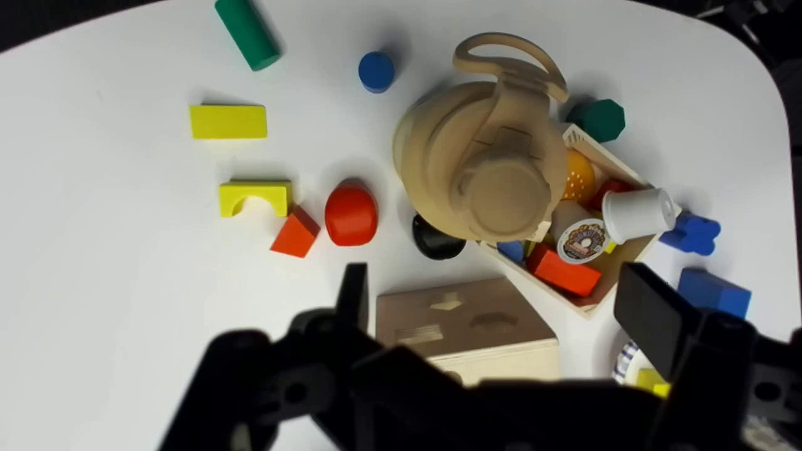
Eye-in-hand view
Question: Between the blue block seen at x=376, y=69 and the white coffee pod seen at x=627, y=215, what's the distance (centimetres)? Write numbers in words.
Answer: twenty-four centimetres

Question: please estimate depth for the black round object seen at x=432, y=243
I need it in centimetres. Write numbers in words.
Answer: forty-two centimetres

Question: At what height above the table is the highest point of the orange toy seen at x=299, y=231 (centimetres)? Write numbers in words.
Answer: four centimetres

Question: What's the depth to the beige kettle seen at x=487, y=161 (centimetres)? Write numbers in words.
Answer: twenty centimetres

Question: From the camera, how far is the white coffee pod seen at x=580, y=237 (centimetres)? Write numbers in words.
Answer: forty-one centimetres

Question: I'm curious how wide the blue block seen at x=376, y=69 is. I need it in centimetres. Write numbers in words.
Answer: three centimetres

